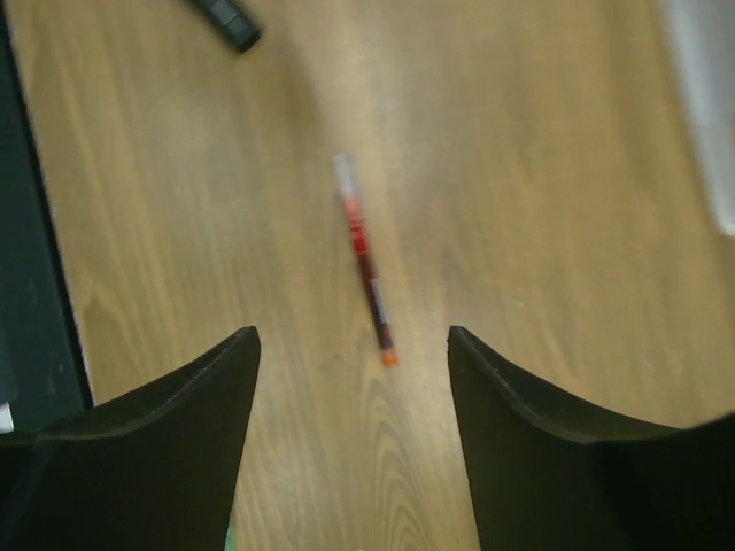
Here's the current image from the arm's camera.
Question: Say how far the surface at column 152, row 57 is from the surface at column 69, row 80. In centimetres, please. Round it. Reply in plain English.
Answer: distance from the surface at column 152, row 57 to the surface at column 69, row 80 is roughly 6 centimetres

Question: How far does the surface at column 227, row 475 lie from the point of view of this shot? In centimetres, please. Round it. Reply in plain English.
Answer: Seen from the camera, the surface at column 227, row 475 lies at a depth of 11 centimetres.

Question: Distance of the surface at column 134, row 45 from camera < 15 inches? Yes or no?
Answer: yes

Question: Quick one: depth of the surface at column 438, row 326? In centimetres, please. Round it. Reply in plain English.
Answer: Seen from the camera, the surface at column 438, row 326 lies at a depth of 30 centimetres.

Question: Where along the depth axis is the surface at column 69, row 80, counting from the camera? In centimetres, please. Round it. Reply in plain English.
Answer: The distance between the lens and the surface at column 69, row 80 is 29 centimetres.

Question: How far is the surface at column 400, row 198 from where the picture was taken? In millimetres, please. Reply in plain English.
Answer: In this image, the depth of the surface at column 400, row 198 is roughly 300 millimetres.

